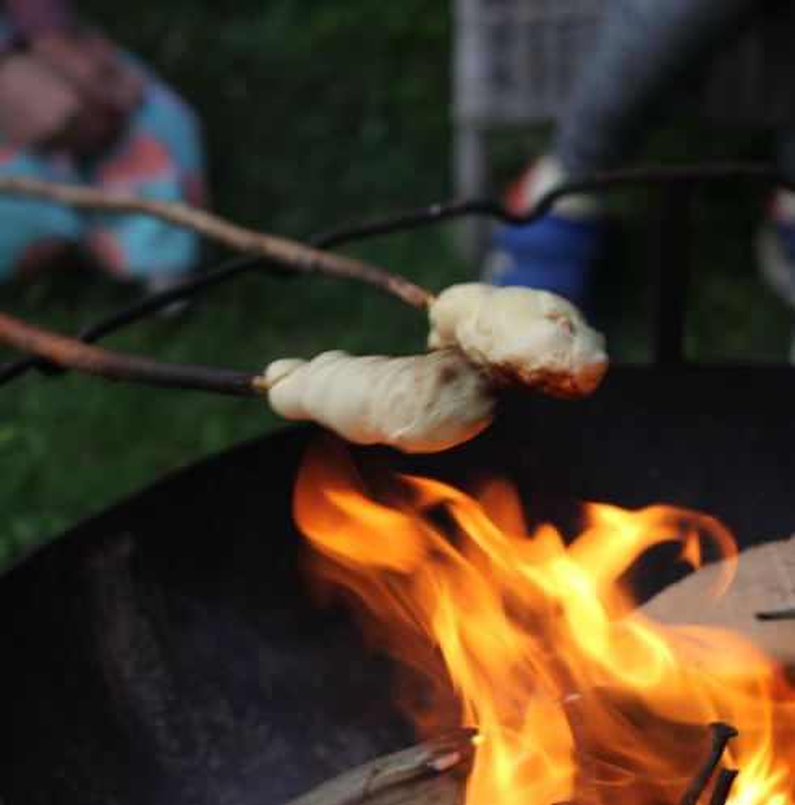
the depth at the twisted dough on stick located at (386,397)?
That's 32.7 inches.

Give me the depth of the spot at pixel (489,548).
I'd estimate 44.3 inches.

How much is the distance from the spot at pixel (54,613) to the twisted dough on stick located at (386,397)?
roughly 14.6 inches

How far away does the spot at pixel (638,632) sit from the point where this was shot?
The spot at pixel (638,632) sits about 42.5 inches away.

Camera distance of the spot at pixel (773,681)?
The spot at pixel (773,681) sits about 40.2 inches away.

